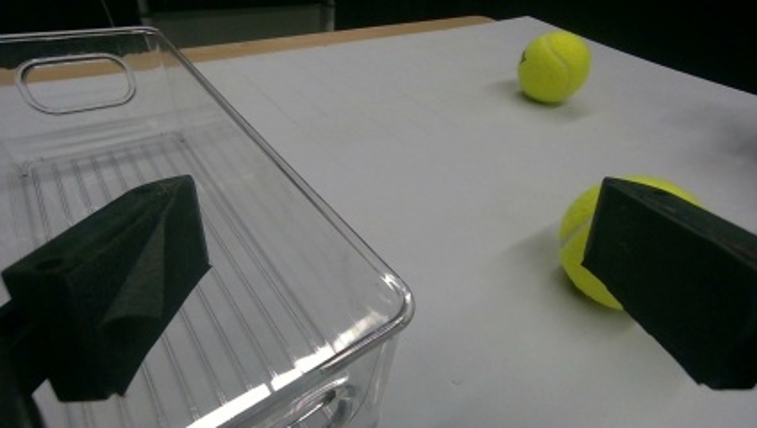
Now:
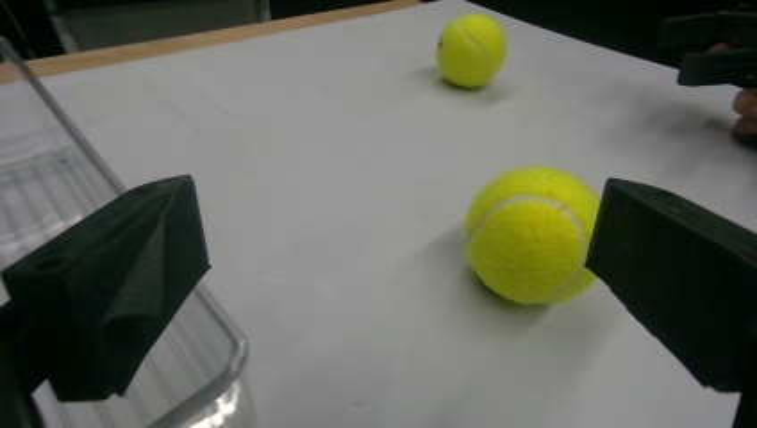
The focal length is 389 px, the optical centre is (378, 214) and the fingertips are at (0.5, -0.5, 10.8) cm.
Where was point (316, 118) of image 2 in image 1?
[402, 120]
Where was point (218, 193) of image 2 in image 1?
[319, 180]
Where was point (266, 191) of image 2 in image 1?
[361, 182]
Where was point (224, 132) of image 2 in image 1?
[319, 126]
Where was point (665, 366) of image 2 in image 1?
out of view
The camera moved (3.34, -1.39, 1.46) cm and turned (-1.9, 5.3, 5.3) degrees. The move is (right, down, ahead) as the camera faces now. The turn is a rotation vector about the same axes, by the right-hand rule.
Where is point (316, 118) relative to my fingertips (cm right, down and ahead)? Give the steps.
In image 1: (402, 120)
Lens distortion: small
Without the rotation = (402, 120) rotated by (1.9, -5.3, -5.3) degrees = (357, 106)
Disparity in x = 357 - 316 = 41 px
Pixels from centre = 357 - 378 = -21 px
Depth = (focal length * move right - pixels from centre * move ahead) / disparity = (389 * 3.34 - (-21) * 1.46) / 41 = (1299.26 - (-30.66)) / 41 = 1329.92 / 41 = 32.4 cm
Right of the camera = (x - centre x) * depth / focal length = (316 - 378) * 32.4 / 389 = -5.2 cm
Down from the camera = (y - centre y) * depth / focal length = (118 - 214) * 32.4 / 389 = -8.0 cm
Offset = (right, down, depth) - fingertips = (-5.2, -8.0, 32.4) - (0.5, -0.5, 10.8) = (-5.7, -7.5, 21.6) cm
Between the fingers? no
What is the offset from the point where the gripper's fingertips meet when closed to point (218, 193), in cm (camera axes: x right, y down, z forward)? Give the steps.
In image 1: (319, 180)
Lens distortion: small
Without the rotation = (319, 180) rotated by (1.9, -5.3, -5.3) degrees = (278, 174)
Disparity in x = 278 - 218 = 60 px
Pixels from centre = 278 - 378 = -100 px
Depth = (focal length * move right - pixels from centre * move ahead) / disparity = (389 * 3.34 - (-100) * 1.46) / 60 = (1299.26 - (-146)) / 60 = 1445.26 / 60 = 24.1 cm
Right of the camera = (x - centre x) * depth / focal length = (218 - 378) * 24.1 / 389 = -9.9 cm
Down from the camera = (y - centre y) * depth / focal length = (193 - 214) * 24.1 / 389 = -1.3 cm
Offset = (right, down, depth) - fingertips = (-9.9, -1.3, 24.1) - (0.5, -0.5, 10.8) = (-10.4, -0.8, 13.3) cm
Between the fingers? no
